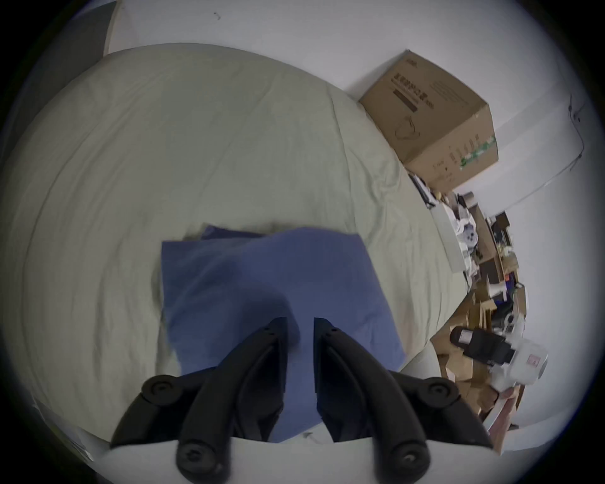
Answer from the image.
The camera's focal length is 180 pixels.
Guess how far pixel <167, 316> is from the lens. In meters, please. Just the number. 0.110
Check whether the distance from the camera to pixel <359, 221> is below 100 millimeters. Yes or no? no
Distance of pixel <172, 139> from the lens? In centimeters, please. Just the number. 17.3
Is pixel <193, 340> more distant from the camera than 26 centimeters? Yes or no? no
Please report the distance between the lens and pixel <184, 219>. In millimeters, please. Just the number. 153
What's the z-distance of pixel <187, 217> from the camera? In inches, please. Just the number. 6.1
